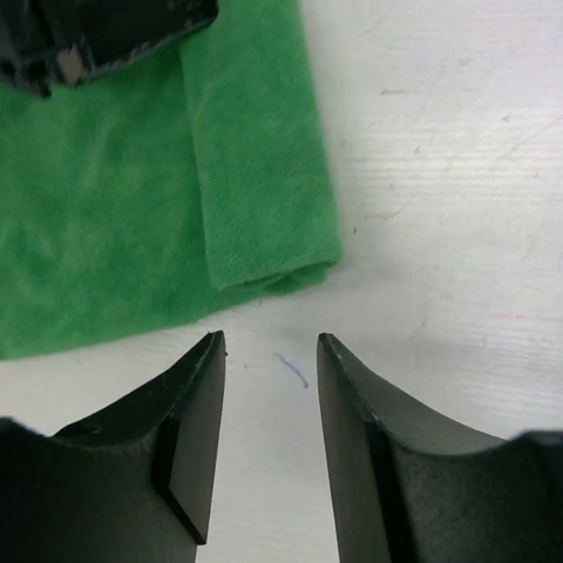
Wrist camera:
[request] distance from camera to the green towel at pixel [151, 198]?
A) 9.2 inches B) 15.5 inches
[reply] A
[request] Can you confirm the jaws are lined up with the green towel to within 1 inch?
A) Yes B) No
[reply] B
